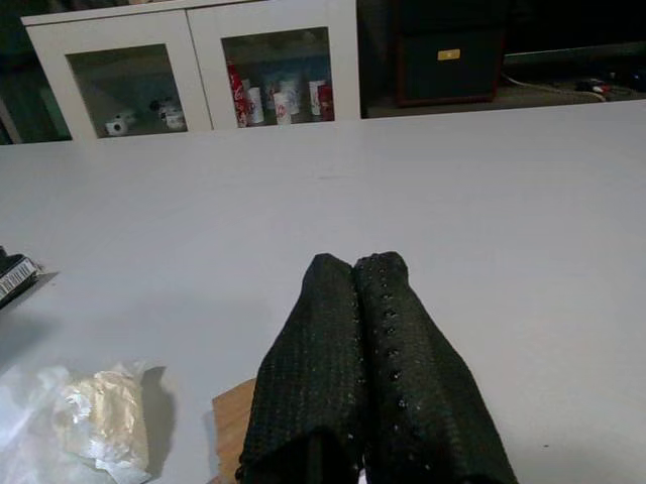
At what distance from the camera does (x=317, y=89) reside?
1.003 m

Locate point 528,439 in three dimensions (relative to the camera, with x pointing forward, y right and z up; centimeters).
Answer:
(15.6, 7.8, -7.7)

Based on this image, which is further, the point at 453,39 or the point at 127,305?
the point at 453,39

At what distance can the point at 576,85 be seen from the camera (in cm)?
97.4

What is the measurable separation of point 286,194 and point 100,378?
0.232 meters

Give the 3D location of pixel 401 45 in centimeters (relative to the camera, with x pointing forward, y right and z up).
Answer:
(91.4, 17.2, 42.9)

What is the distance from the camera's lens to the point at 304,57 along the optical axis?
934mm

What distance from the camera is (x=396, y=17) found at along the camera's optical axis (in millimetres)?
890

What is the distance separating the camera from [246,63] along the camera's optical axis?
941mm

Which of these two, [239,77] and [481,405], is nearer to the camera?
[481,405]

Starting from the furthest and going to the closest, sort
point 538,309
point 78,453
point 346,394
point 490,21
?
1. point 490,21
2. point 538,309
3. point 78,453
4. point 346,394

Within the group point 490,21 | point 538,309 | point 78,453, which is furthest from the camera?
point 490,21

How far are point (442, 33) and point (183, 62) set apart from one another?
1.891ft

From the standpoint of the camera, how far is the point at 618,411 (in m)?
0.162

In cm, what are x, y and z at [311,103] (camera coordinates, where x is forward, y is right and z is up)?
(104.3, -3.2, 34.2)

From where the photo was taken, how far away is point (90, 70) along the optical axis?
0.949m

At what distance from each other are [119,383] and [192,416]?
0.034 m

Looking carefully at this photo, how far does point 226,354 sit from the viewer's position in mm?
207

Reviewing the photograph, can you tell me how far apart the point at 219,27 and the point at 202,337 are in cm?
84.4

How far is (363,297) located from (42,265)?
1.018 feet

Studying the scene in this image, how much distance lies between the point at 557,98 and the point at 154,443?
1057mm

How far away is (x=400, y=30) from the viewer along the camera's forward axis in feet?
2.941

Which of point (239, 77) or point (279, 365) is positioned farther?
point (239, 77)
